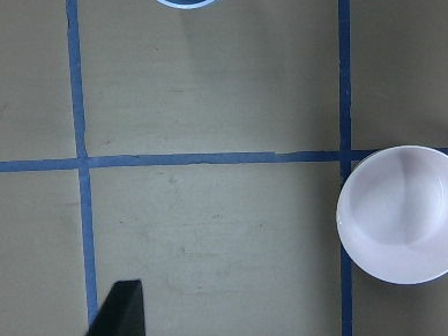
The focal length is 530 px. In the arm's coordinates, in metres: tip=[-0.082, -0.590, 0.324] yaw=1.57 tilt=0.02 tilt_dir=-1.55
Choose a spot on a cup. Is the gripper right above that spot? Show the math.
Cup: pixel (409, 201)
Going straight down, the gripper lands at: (284, 122)
Gap right in the image: about 0.113 m
Gap up in the image: about -0.073 m
Image right, in the arm's axes = (cos(yaw), sin(yaw)) = (cos(1.57), sin(1.57)) = (0.001, 1.000)
Image up, in the arm's axes = (-sin(yaw), cos(yaw)) = (-1.000, 0.001)
Move = gap right * image right + gap up * image up = 0.113 * (0.001, 1.000) + (-0.073) * (-1.000, 0.001) = (0.073, 0.113) m
Goal = tip + move = (-0.082, -0.590) + (0.073, 0.113) = (-0.009, -0.477) m
Length of the move = sqrt(0.073^2 + 0.113^2) = 0.135 m
Lined up (within 0.02 m)? 0.135 >= 0.02, so no
